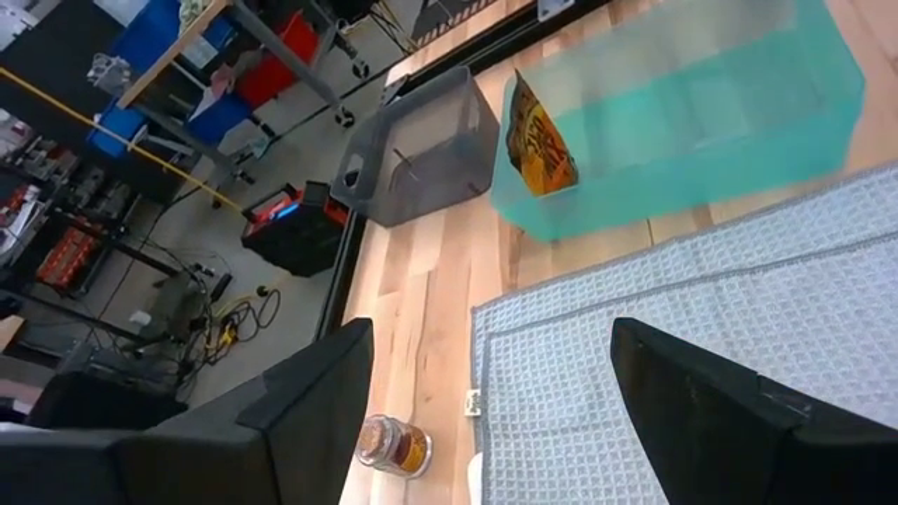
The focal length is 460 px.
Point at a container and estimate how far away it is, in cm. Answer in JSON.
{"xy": [407, 138], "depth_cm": 64.0}
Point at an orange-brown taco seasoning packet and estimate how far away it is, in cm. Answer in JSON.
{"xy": [540, 159], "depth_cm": 39.2}
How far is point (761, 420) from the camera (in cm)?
6.1
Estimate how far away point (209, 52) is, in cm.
340.9
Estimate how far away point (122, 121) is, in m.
3.18
